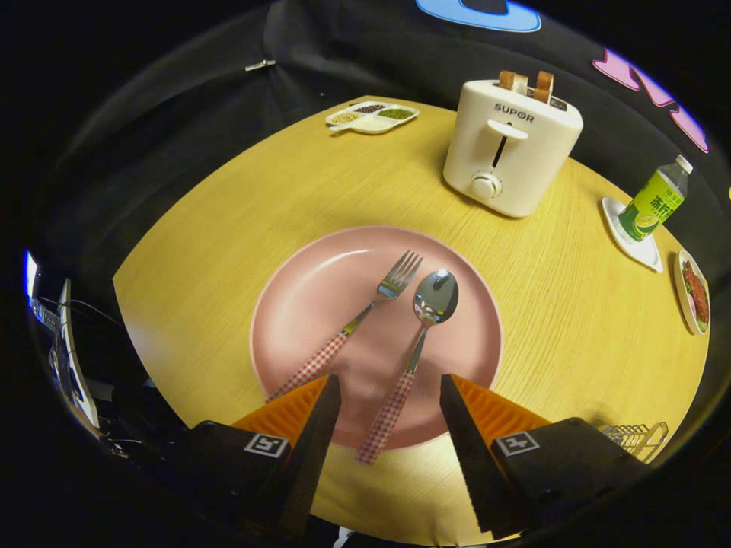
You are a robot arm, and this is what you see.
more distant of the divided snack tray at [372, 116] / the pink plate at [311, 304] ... the divided snack tray
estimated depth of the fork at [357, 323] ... 19.9 centimetres
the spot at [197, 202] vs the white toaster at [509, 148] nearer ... the white toaster at [509, 148]
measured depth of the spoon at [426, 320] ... 19.7 centimetres
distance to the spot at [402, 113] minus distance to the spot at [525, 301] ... 21.7 centimetres
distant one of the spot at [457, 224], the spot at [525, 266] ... the spot at [457, 224]
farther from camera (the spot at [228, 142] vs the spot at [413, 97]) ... the spot at [228, 142]
